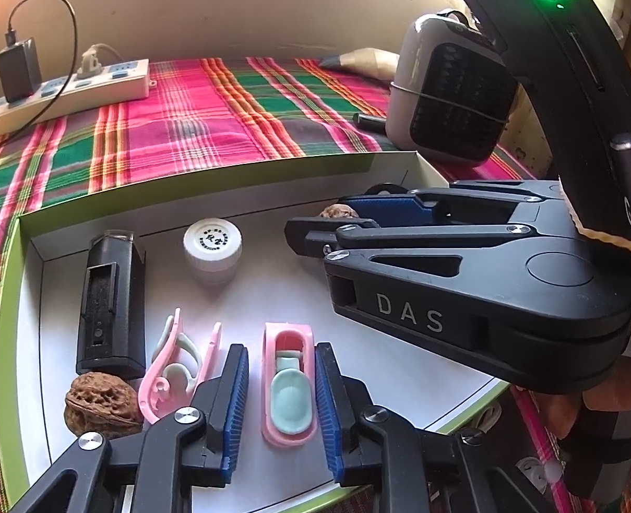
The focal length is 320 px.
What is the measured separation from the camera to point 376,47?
505 mm

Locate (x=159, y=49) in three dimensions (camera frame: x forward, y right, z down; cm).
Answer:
(37.5, -22.6, -32.3)

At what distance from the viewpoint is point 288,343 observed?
0.379 feet

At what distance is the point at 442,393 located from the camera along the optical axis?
13.4cm

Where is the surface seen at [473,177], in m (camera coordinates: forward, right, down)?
(0.285, 0.157, -0.079)

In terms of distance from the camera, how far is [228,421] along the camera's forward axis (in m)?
0.075

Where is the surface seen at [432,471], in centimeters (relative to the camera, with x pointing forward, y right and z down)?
(6.4, 3.1, 5.3)

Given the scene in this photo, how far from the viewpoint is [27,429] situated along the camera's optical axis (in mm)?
66

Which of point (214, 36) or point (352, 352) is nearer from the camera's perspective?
point (352, 352)

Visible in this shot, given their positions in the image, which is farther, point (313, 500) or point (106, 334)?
point (106, 334)

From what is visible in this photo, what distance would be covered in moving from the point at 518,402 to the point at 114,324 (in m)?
0.201

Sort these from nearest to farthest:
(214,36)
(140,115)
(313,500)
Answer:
(313,500) → (140,115) → (214,36)

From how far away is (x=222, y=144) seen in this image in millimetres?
224

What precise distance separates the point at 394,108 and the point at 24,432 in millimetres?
311

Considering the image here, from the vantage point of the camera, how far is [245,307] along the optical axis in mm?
141

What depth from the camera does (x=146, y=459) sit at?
0.055m

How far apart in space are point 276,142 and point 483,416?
22.9 cm

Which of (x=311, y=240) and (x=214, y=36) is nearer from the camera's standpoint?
(x=311, y=240)

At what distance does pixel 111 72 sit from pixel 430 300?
36.2cm

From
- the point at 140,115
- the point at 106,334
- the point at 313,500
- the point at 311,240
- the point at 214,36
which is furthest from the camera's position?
the point at 214,36

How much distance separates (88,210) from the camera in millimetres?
124

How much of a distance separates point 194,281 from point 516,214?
0.137m

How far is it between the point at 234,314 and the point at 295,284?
0.111 ft
